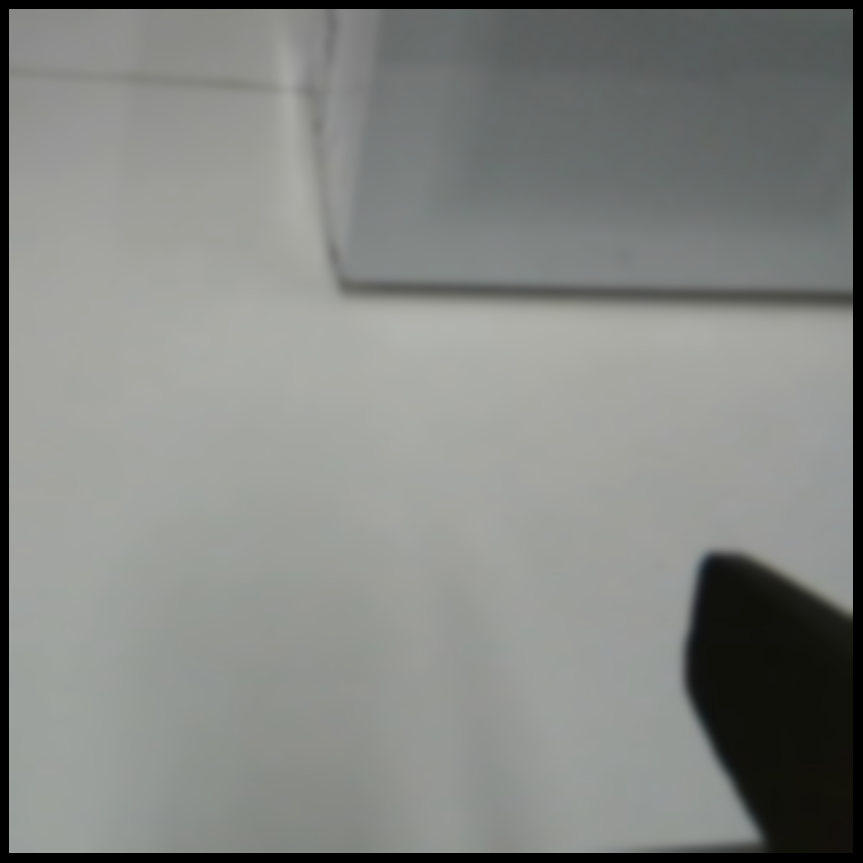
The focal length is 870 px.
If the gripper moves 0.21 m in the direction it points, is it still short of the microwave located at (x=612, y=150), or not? yes
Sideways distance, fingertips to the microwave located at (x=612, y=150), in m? right: 0.147 m
